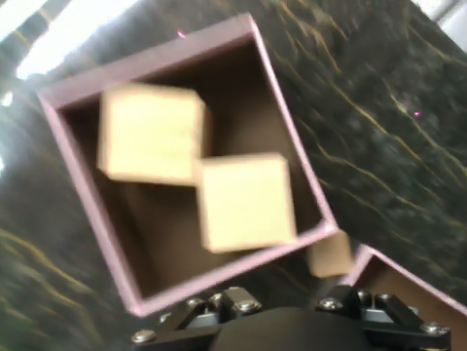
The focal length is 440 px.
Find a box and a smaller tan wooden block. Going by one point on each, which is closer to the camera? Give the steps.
Box: pixel (214, 62), depth: about 33.5 cm
Smaller tan wooden block: pixel (245, 190), depth: about 30.2 cm
Comparison: 30.2 < 33.5
Answer: smaller tan wooden block
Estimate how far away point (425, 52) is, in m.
0.373
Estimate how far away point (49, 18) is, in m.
0.352
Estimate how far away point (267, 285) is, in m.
0.364
